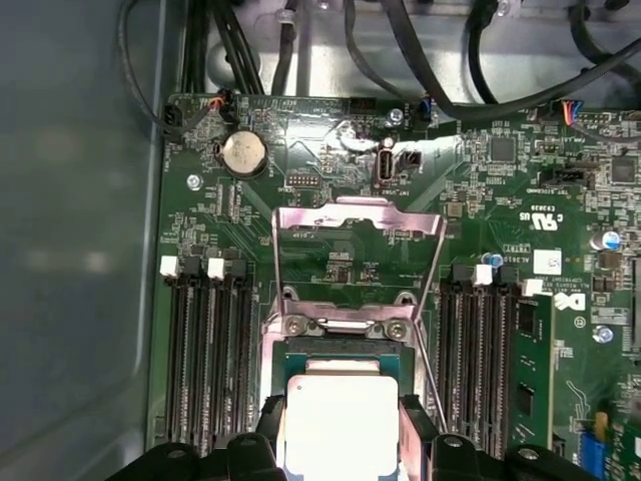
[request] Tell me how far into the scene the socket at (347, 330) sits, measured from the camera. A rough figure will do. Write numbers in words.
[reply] Seventeen centimetres
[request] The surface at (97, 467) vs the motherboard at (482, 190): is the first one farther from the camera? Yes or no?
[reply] No
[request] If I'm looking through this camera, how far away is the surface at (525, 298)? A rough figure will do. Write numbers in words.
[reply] Seventeen centimetres
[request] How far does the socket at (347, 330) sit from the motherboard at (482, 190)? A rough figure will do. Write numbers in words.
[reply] Nine centimetres
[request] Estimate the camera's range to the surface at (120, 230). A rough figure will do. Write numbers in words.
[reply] Sixteen centimetres
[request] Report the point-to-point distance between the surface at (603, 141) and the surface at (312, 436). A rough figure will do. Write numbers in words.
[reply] Nineteen centimetres
